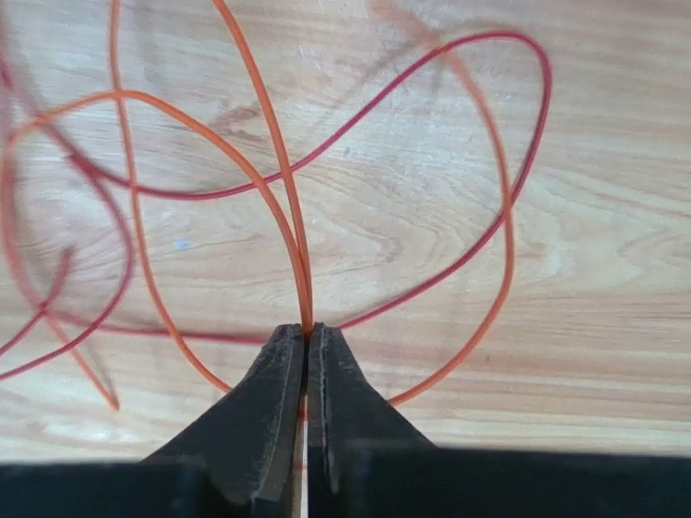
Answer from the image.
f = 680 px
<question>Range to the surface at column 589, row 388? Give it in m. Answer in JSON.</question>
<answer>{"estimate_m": 0.266}</answer>
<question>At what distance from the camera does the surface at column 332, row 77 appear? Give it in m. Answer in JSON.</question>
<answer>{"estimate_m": 0.206}</answer>
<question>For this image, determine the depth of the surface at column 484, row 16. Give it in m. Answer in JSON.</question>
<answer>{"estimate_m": 0.202}</answer>
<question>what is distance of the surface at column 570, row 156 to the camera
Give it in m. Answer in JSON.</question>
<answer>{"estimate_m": 0.223}</answer>
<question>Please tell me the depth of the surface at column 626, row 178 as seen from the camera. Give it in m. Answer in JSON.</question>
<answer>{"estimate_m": 0.228}</answer>
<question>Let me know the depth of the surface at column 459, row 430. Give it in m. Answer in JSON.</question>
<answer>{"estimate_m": 0.271}</answer>
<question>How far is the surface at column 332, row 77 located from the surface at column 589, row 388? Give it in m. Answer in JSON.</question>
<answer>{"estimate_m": 0.156}</answer>
